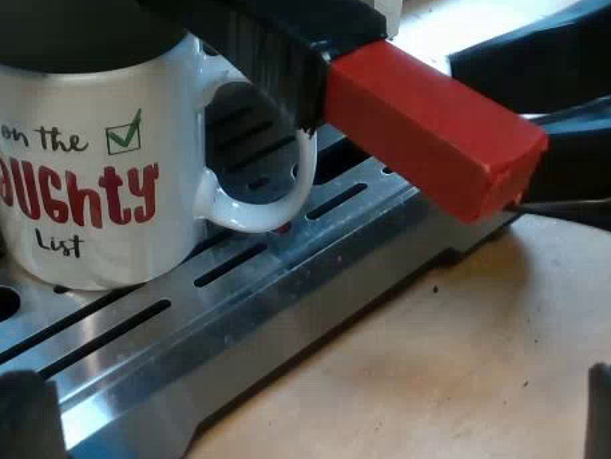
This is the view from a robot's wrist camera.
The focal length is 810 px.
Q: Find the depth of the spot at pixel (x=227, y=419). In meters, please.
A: Approximately 0.338 m
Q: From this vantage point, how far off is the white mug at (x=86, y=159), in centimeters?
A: Approximately 26.8 cm
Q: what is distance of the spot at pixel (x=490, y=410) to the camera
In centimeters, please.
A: Approximately 35.0 cm
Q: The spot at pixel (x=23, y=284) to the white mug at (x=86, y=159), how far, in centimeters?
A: Approximately 7.0 cm
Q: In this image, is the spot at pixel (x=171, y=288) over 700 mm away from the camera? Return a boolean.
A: False
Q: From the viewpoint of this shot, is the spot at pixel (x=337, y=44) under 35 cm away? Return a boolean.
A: True
